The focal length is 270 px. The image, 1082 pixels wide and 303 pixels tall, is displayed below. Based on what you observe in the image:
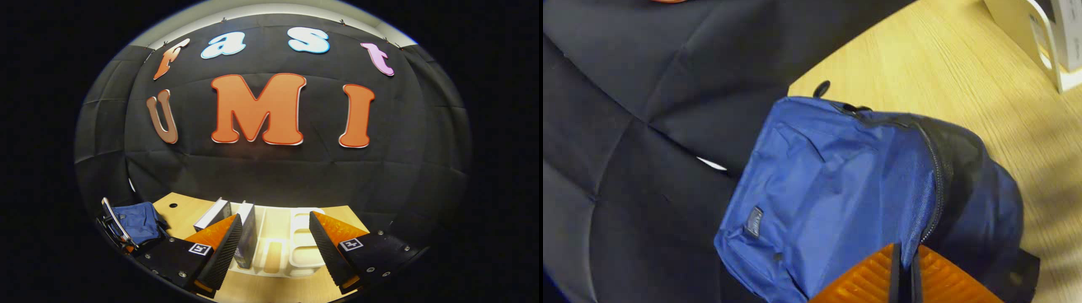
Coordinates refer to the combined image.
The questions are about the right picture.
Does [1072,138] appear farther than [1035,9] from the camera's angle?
Yes

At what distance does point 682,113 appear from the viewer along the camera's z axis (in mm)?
706

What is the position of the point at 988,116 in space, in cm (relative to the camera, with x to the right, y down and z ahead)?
(20.9, -4.8, 26.3)

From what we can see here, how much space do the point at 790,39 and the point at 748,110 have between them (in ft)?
0.89

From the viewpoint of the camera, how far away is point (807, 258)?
28.3cm

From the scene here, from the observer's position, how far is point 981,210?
0.17 metres

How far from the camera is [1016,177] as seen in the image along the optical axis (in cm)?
20.4

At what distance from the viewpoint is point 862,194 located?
0.28m

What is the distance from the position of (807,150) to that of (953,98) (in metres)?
0.22

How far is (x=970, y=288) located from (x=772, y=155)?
0.36 m

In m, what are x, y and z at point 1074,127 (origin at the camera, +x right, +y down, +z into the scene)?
(0.261, -0.026, 0.168)

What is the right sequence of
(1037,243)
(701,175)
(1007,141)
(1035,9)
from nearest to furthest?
(1035,9), (1037,243), (1007,141), (701,175)

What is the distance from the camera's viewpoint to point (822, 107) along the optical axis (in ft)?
1.22

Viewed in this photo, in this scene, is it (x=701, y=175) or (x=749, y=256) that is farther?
(x=701, y=175)

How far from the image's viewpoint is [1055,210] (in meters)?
0.16

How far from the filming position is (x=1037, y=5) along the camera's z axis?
121 millimetres

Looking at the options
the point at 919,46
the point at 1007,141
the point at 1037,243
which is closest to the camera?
the point at 1037,243

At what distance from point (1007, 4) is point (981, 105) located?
0.15m

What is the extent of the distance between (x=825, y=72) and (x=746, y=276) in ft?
1.74

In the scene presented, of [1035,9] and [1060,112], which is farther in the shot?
[1060,112]

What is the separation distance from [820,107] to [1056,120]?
1.013 ft

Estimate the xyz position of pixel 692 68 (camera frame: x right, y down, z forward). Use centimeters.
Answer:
(-33.2, -23.0, 61.4)

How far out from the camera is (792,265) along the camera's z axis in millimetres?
293
